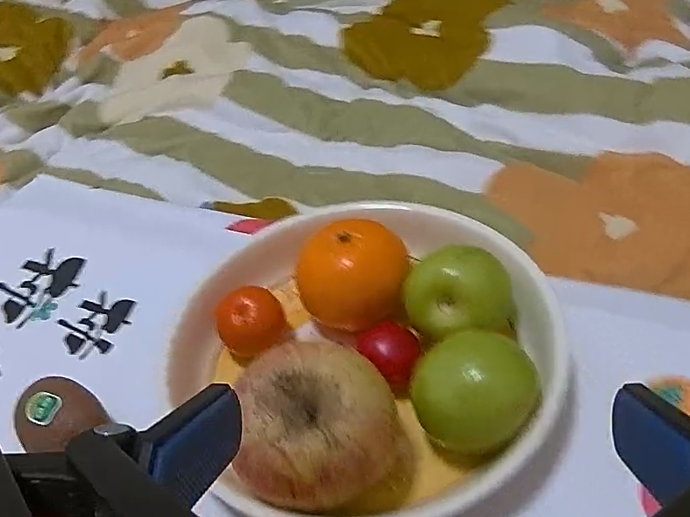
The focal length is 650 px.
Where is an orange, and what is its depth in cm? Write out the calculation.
Position in the image: (351, 267)
Edges: (338, 330), (363, 220)
Size in pixels = sqrt((363 - 338)^2 + (330 - 220)^2) = 113 px
True size ≈ 5.8 cm
Distance = focal length * true size / size in pixels = 650 * 5.8 / 113 = 33.4 cm
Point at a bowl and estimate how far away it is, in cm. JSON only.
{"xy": [270, 256], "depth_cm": 36.9}
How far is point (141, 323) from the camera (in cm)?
36.9
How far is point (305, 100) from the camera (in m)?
0.878
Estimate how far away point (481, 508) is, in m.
0.276
